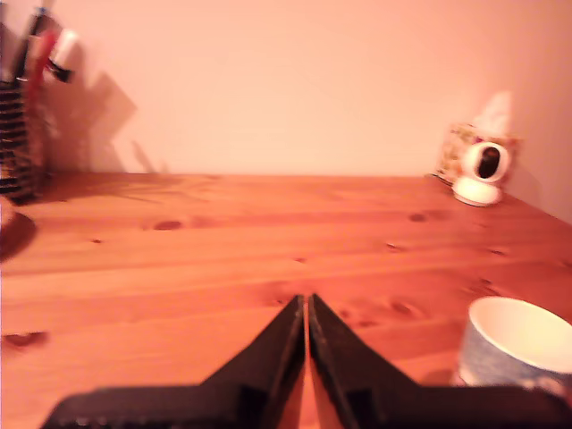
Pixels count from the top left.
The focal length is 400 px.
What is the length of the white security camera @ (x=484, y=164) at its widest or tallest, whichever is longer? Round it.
12 cm
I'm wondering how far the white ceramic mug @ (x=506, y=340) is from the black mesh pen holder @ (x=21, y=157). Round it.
62 cm
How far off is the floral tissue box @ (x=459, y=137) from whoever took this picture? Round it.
85 cm
